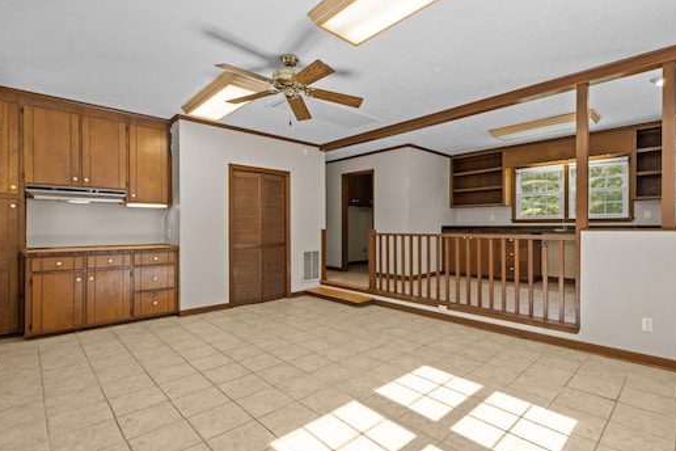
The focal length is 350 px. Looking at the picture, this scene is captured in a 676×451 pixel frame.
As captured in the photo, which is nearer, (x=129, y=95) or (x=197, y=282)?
(x=129, y=95)

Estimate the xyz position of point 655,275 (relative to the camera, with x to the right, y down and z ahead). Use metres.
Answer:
(2.69, 0.43, 2.82)

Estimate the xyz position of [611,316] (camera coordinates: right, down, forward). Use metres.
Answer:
(2.48, 0.82, 3.04)

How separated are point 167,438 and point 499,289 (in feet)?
17.7

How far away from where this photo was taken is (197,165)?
192 inches

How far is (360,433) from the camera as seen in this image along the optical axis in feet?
6.57

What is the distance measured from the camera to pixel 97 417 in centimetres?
229

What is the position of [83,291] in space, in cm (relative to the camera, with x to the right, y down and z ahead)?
(-282, 74, 411)

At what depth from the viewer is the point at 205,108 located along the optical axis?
3967 millimetres

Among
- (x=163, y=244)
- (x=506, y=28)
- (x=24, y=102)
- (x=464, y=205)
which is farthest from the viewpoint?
(x=464, y=205)

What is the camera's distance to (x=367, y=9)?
2.21 m

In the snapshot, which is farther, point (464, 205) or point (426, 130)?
point (464, 205)

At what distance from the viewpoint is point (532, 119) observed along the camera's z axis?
191 inches

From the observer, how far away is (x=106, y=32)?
9.01 ft

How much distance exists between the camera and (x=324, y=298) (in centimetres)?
556

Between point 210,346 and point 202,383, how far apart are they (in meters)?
0.85

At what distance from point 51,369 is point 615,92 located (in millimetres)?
6174

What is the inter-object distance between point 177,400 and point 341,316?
2.38m

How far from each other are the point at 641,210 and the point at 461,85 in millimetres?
4142

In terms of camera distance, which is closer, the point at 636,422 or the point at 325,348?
the point at 636,422

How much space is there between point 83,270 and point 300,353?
271 centimetres

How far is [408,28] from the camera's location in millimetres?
2593

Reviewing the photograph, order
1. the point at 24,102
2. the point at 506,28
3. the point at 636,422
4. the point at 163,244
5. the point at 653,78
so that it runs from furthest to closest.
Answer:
1. the point at 163,244
2. the point at 24,102
3. the point at 653,78
4. the point at 506,28
5. the point at 636,422
